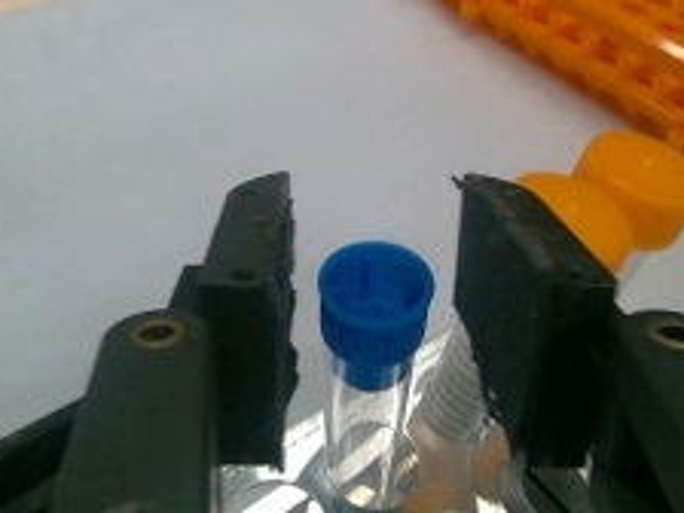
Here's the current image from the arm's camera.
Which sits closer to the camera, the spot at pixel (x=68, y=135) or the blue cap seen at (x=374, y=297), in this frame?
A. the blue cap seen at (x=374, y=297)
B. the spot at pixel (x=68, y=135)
A. the blue cap seen at (x=374, y=297)
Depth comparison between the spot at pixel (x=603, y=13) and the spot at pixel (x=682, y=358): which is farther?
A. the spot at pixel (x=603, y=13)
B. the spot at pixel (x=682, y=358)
A. the spot at pixel (x=603, y=13)
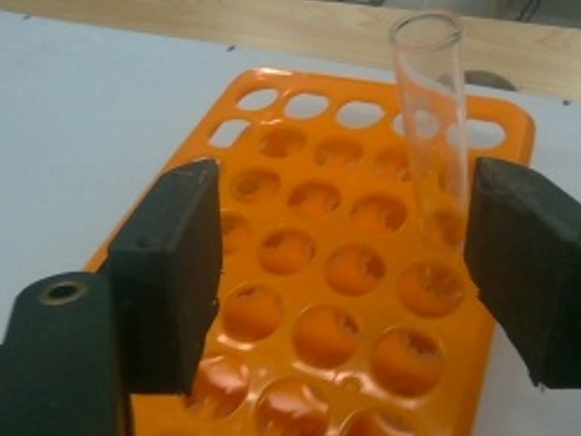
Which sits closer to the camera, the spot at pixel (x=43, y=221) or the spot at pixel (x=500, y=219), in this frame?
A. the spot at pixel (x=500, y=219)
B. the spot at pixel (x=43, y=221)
A. the spot at pixel (x=500, y=219)
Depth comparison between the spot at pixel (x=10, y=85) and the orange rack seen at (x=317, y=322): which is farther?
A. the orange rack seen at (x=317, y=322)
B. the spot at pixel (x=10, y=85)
B. the spot at pixel (x=10, y=85)
